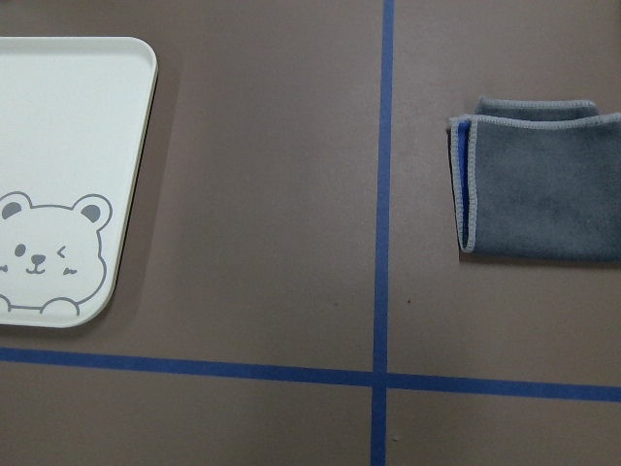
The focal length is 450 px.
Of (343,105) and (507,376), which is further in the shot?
(343,105)

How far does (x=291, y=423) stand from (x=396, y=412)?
73 mm

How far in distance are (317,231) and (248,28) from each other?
8.45 inches

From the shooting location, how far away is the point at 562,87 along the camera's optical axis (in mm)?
385

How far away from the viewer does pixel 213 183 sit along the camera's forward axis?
374 millimetres

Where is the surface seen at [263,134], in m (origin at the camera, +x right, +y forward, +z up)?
(-0.042, 0.387, 0.084)

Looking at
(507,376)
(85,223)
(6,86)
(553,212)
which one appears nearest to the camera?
(507,376)

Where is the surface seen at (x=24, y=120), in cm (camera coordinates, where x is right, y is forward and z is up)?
(-25.9, 40.4, 10.0)

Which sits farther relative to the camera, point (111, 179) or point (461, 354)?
point (111, 179)

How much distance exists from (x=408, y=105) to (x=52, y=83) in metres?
0.326

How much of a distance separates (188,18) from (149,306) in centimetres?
27.7

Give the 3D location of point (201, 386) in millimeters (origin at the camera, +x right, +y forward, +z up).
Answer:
(-79, 322, -111)

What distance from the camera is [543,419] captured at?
0.302 m

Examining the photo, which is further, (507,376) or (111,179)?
(111,179)

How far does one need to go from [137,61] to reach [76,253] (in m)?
0.188

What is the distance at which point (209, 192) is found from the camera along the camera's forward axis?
371 millimetres

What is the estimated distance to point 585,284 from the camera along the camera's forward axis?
0.330 m

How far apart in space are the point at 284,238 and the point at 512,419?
206mm

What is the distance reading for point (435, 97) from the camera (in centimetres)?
38.9

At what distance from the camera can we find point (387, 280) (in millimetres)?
339

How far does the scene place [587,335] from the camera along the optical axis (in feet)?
1.044

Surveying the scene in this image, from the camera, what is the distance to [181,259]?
354mm

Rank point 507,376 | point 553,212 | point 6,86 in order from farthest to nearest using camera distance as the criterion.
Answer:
point 6,86 > point 553,212 > point 507,376
